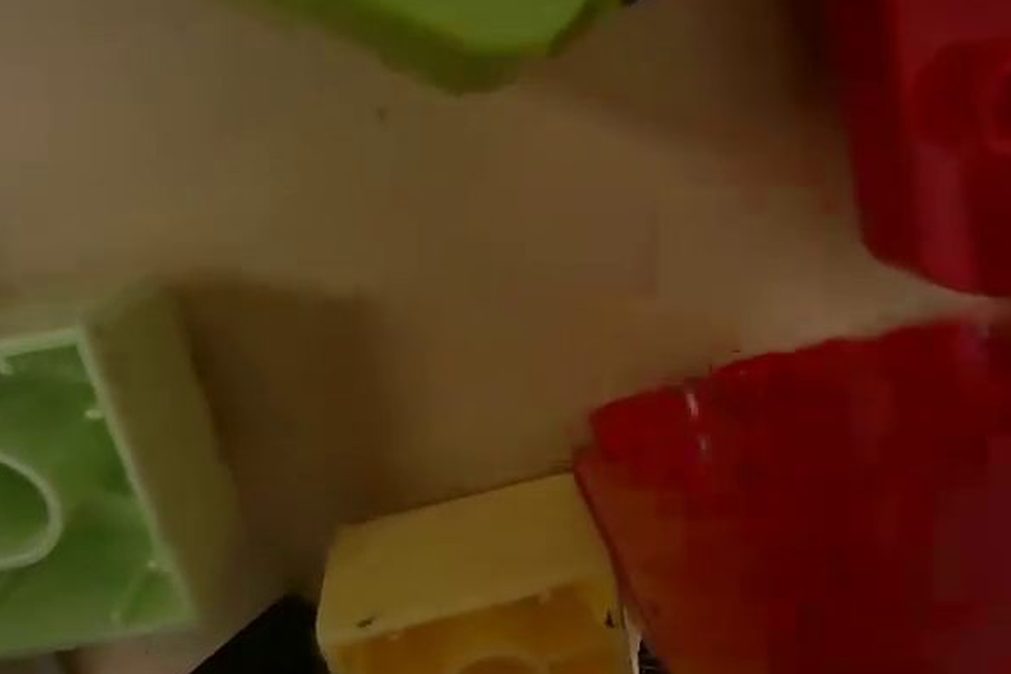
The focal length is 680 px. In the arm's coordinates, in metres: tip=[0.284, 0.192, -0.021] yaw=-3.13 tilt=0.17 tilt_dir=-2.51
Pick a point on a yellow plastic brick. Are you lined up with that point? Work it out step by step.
Yellow plastic brick: pixel (489, 659)
Going straight down, the gripper lands at: (481, 631)
Error right in the image ≈ -0.001 m
Error up in the image ≈ 0.007 m (measured parallel to the ground, though from here the point appears below the landing spot)
Image right, in the arm's axes = (cos(yaw), sin(yaw)) = (cos(-3.13), sin(-3.13)) = (-1.000, -0.012)
Image up, in the arm's axes = (-sin(yaw), cos(yaw)) = (0.012, -1.000)
Move = error right × image right + error up × image up = -0.001 × (-1.000, -0.012) + 0.007 × (0.012, -1.000) = (0.001, -0.007) m
Target = tip + move = (0.284, 0.192) + (0.001, -0.007) = (0.285, 0.185) m
Distance to move = √(0.001² + (-0.007)²) = 0.007 m
Lined up (within 0.02 m)? 0.007 < 0.02, so yes
